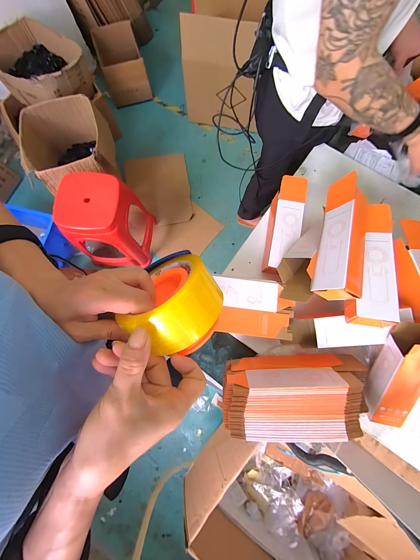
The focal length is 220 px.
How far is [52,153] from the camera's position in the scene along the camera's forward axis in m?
1.34

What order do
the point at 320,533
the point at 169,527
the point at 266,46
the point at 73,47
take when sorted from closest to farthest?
the point at 266,46
the point at 320,533
the point at 169,527
the point at 73,47

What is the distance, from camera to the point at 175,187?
145.6 centimetres

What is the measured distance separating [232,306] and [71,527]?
0.36 meters

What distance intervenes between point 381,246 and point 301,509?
103.9cm

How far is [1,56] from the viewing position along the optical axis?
1.27 metres

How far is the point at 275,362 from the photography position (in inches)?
18.69

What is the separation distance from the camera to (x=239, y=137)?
1.48 metres

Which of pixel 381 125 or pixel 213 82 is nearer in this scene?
pixel 381 125

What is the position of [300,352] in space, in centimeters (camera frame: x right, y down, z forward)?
(20.4, 16.4, 50.1)

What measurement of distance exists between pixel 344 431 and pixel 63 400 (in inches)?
17.12

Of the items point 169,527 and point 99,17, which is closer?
point 169,527

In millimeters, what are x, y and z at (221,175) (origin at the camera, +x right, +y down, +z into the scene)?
(77, -683, 1446)

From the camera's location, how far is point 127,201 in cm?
101.2

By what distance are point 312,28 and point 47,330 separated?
629 millimetres

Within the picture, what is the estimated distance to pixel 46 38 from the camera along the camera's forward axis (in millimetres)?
1211

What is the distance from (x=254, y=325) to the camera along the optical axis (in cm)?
45.8

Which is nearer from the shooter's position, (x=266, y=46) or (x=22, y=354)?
(x=22, y=354)

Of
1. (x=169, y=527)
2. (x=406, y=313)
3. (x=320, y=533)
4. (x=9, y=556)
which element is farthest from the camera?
(x=169, y=527)

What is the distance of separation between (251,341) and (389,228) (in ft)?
1.19

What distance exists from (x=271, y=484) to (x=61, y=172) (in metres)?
1.68

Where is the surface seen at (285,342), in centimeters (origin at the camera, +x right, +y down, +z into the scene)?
(17.6, 14.4, 51.2)

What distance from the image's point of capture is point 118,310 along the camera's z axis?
202 millimetres
